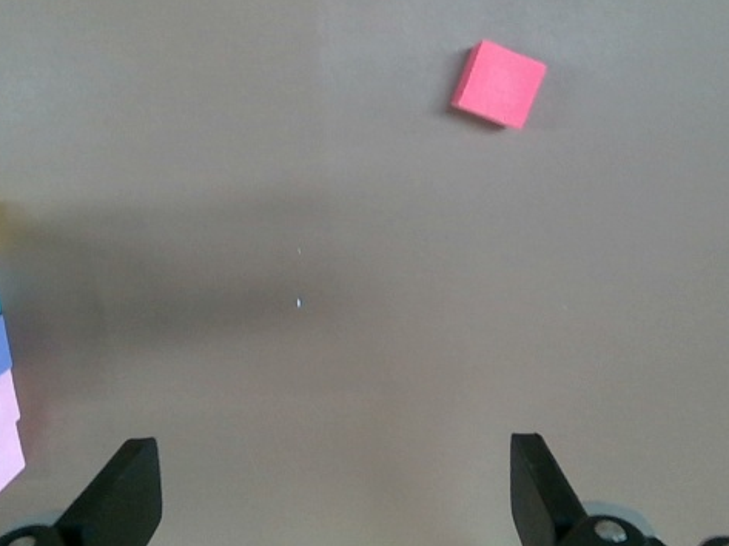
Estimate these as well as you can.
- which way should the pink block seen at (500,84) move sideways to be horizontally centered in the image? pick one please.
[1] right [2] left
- [2]
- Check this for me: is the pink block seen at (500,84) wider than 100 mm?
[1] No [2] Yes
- [1]
